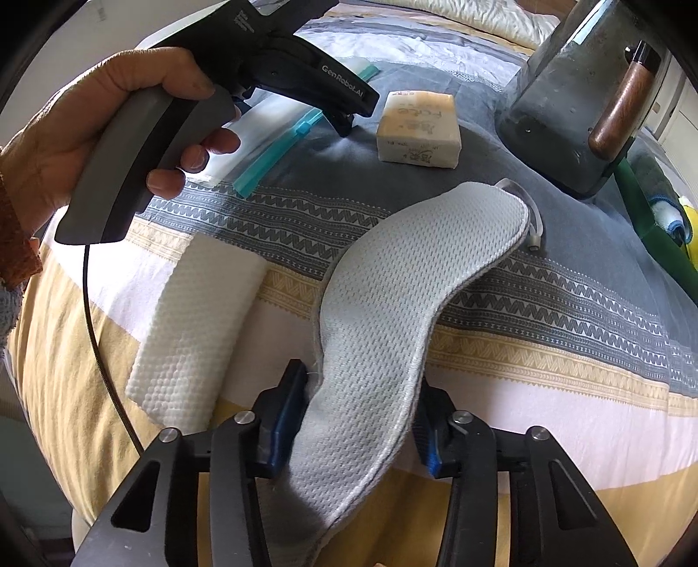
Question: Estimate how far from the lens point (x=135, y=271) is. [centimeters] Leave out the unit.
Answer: 15.6

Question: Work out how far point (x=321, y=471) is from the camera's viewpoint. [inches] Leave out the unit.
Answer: 2.7

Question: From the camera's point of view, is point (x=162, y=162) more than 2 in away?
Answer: Yes

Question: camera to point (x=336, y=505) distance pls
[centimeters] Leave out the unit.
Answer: 6.1

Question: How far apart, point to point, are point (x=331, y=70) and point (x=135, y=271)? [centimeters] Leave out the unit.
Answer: 19.3

